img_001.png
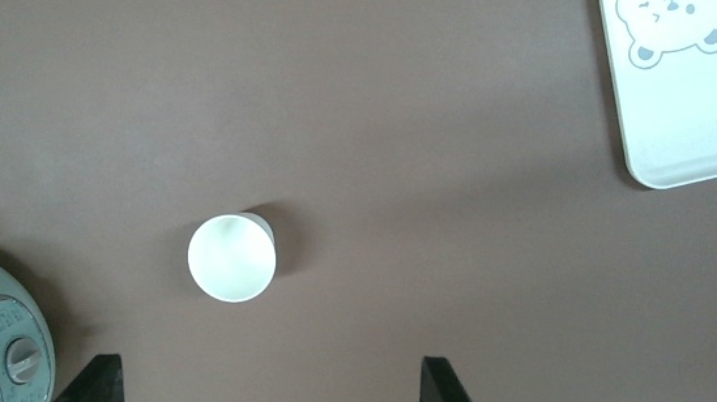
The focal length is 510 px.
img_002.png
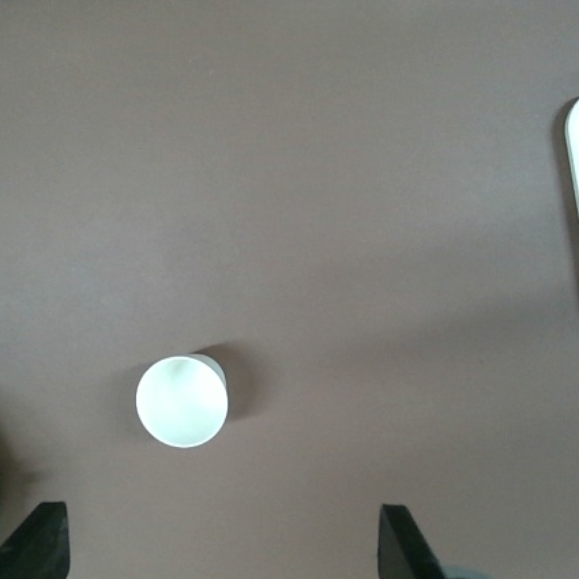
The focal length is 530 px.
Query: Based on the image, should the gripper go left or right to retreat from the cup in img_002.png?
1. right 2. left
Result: 1
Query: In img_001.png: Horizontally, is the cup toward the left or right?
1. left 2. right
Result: 1
